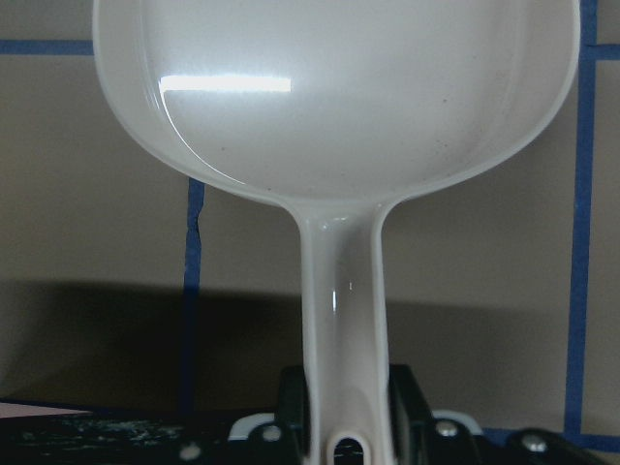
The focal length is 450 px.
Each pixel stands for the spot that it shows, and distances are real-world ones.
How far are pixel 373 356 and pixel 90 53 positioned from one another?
0.843ft

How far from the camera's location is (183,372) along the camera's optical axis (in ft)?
0.90

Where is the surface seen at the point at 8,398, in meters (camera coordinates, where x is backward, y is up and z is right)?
(-0.281, -0.104, -0.191)

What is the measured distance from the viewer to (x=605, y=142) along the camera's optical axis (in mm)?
262

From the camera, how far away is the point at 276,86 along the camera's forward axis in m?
0.23

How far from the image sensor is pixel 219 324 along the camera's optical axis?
0.27 metres

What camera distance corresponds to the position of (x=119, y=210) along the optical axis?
278 mm

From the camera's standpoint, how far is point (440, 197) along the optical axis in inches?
10.51

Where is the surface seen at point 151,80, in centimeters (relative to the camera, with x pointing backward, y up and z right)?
(-22.4, 7.6, -8.0)

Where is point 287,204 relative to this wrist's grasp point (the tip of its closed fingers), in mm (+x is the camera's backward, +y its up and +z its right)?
(-5, 68, -21)

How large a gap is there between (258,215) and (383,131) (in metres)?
0.09

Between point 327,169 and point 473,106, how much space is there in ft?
0.26

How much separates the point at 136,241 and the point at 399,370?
190 mm

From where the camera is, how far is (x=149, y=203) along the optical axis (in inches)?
10.91

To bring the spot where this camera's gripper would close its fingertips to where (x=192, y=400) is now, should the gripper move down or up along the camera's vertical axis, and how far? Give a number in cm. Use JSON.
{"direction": "down", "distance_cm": 4.5}

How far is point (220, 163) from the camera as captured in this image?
22.5 centimetres

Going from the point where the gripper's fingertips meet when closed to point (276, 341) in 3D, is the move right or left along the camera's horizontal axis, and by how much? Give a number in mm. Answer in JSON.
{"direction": "left", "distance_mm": 33}

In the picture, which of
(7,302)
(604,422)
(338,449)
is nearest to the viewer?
(338,449)

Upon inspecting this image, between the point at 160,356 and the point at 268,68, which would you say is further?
the point at 160,356

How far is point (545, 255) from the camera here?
0.26 metres

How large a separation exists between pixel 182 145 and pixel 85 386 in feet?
0.55

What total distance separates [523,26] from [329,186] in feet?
0.40

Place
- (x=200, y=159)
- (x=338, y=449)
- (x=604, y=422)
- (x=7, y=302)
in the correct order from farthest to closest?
(x=7, y=302) → (x=604, y=422) → (x=200, y=159) → (x=338, y=449)

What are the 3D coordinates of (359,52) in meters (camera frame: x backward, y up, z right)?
(-0.232, 0.093, 0.025)

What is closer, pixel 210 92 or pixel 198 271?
pixel 210 92

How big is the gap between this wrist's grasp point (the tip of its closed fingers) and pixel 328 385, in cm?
1.4

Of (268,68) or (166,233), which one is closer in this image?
(268,68)
